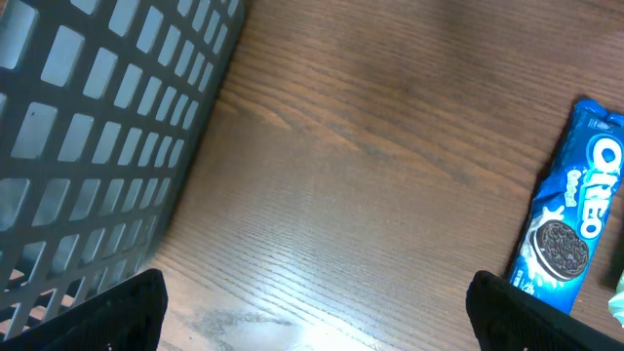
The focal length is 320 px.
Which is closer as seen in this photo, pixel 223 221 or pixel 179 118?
pixel 179 118

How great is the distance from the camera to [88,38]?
15.3 cm

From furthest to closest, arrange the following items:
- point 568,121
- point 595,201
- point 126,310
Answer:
point 568,121, point 595,201, point 126,310

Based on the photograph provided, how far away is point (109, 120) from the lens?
0.186 meters

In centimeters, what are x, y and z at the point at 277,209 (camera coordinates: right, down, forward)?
(-3.8, 3.3, 32.0)

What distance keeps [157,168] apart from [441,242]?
26.2cm

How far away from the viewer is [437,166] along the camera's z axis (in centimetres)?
30.1

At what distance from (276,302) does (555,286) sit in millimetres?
246

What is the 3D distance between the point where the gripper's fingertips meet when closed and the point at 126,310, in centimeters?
5.0

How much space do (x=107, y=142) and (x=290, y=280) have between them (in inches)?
8.00

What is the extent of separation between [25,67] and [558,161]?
0.365 meters

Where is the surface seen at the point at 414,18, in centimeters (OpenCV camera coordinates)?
(9.8, -15.6, 30.9)

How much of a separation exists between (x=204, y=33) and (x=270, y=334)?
11.19 inches

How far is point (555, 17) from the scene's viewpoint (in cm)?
29.2

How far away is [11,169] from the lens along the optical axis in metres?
0.141

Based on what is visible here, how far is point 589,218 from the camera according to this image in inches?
10.03

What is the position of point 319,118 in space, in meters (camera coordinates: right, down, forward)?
(0.004, -0.058, 0.318)

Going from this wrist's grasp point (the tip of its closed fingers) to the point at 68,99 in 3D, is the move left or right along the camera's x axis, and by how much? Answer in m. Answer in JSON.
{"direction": "left", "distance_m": 0.121}

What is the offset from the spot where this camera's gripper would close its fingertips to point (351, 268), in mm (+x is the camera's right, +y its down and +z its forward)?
(37, 56, 213)

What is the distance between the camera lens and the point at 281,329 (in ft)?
1.035

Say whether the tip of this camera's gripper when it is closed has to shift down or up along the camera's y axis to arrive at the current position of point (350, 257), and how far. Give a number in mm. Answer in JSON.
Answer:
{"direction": "down", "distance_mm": 46}

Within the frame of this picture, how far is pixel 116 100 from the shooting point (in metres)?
0.185

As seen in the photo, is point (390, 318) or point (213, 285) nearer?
point (390, 318)

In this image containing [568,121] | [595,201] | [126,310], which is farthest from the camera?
[568,121]

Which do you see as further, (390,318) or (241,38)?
(241,38)

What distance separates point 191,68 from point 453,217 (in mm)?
266

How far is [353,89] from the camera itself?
31.5cm
